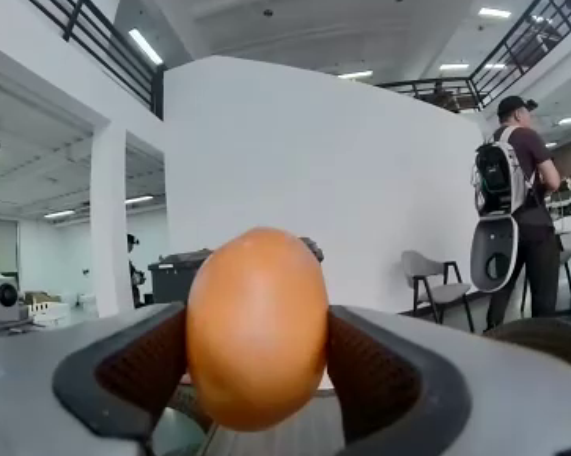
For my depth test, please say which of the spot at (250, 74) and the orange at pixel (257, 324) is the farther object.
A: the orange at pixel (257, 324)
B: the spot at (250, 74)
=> B: the spot at (250, 74)
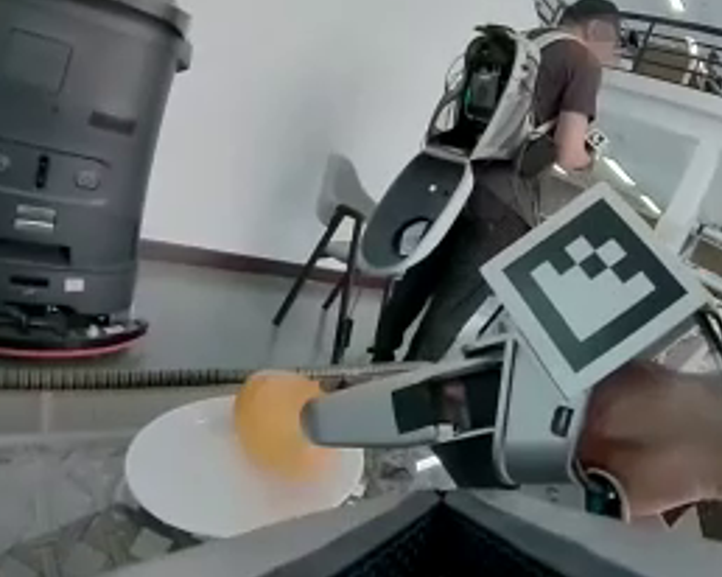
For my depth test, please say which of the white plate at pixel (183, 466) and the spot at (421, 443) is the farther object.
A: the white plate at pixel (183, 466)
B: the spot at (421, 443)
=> A: the white plate at pixel (183, 466)
